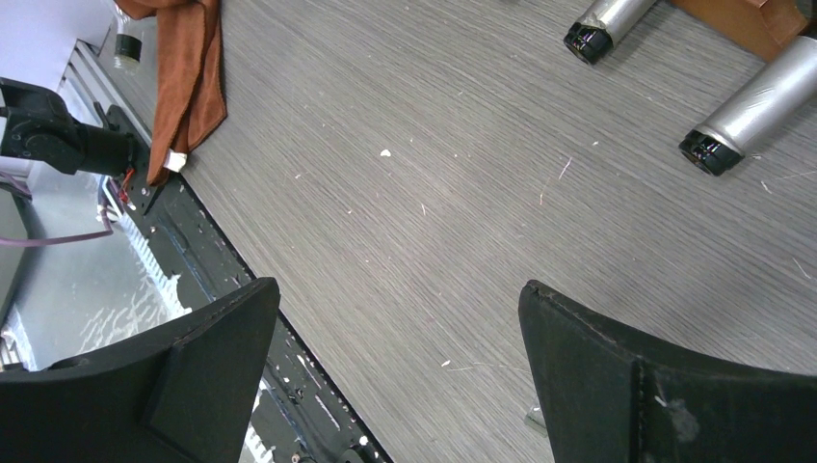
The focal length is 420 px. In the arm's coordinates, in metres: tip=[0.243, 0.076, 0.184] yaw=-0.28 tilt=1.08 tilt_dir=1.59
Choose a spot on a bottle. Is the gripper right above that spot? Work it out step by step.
Bottle: at (781, 87)
Where the gripper would land: (515, 288)
Offset right in the picture ≈ 0.145 m
Offset up in the picture ≈ 0.096 m
Picture right, in the arm's axes = (cos(yaw), sin(yaw)) = (cos(-0.28), sin(-0.28)) = (0.961, -0.276)
Picture up, in the arm's axes = (-sin(yaw), cos(yaw)) = (0.276, 0.961)
Move = offset right * picture right + offset up * picture up = 0.145 * (0.961, -0.276) + 0.096 * (0.276, 0.961) = (0.166, 0.052) m
New position = tip + move = (0.243, 0.076) + (0.166, 0.052) = (0.409, 0.128) m
Distance to move = sqrt(0.166^2 + 0.052^2) = 0.174 m
Lined up (within 0.02 m)? 0.174 >= 0.02, so no
